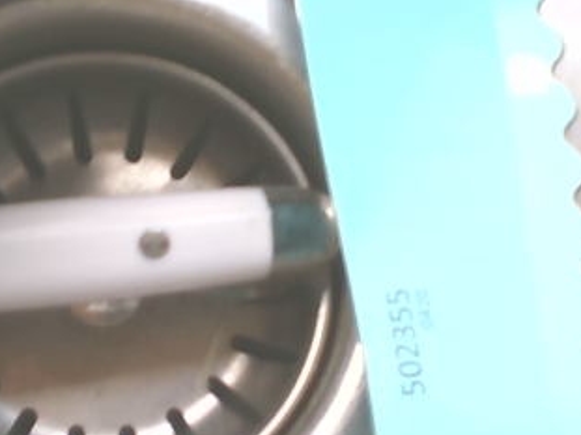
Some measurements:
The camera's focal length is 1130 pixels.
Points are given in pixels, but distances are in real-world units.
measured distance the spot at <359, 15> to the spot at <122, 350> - 69 mm
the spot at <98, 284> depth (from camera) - 170 mm
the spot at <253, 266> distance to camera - 175 mm
